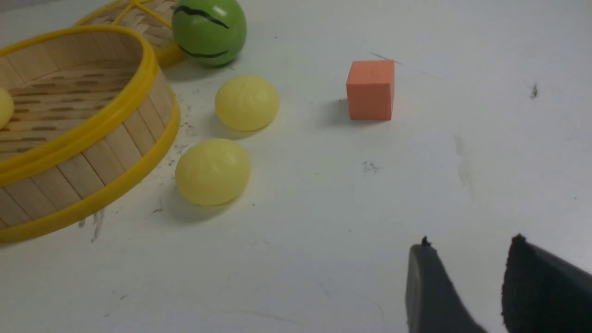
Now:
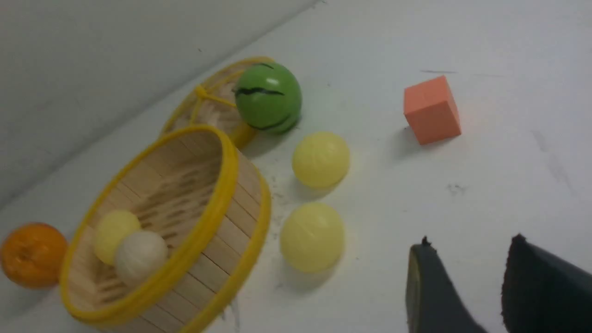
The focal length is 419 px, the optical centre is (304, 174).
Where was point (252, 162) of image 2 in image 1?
[171, 85]
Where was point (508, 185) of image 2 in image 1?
[420, 176]
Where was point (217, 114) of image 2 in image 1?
[145, 27]
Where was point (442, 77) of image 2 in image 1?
[391, 62]
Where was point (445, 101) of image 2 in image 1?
[387, 84]
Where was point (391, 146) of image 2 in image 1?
[320, 112]
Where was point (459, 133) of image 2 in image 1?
[388, 118]
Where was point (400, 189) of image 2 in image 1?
[317, 153]
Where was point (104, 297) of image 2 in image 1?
out of view
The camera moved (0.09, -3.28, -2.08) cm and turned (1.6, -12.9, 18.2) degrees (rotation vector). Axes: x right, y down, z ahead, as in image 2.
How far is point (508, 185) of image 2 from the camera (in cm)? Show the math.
Match in image 1: (420, 176)
Lens distortion: small
Without the rotation = (420, 176) rotated by (-1.6, 12.9, -18.2) degrees = (525, 133)
Parallax in y = 133 - 185 = -52 px
Pixels from centre = 133 - 174 = -41 px
Depth = (focal length * move down - pixels from centre * move ahead) / parallax = (419 * (-3.28) - (-41) * (-2.08)) / (-52) = (-1374.32 - 85.28) / (-52) = -1459.6 / (-52) = 28.1 cm
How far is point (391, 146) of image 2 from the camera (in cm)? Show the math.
Match in image 1: (320, 112)
Lens distortion: small
Without the rotation = (320, 112) rotated by (-1.6, 12.9, -18.2) degrees = (396, 105)
Parallax in y = 105 - 146 = -41 px
Pixels from centre = 105 - 174 = -69 px
Depth = (focal length * move down - pixels from centre * move ahead) / parallax = (419 * (-3.28) - (-69) * (-2.08)) / (-41) = (-1374.32 - 143.52) / (-41) = -1517.84 / (-41) = 37.0 cm
